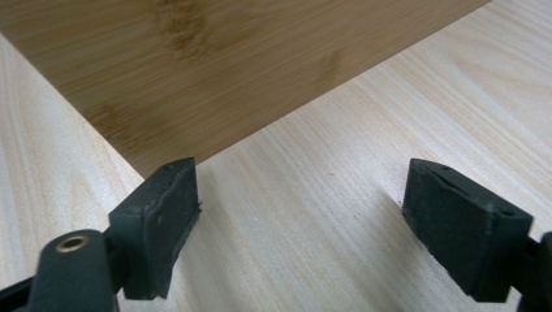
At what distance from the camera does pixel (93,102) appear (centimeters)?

7 centimetres

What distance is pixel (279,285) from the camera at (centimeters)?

9 centimetres

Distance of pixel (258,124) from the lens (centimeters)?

12 centimetres

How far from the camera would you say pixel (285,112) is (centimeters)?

12 centimetres

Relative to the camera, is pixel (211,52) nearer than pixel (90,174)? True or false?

True

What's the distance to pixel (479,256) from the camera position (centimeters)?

6 centimetres

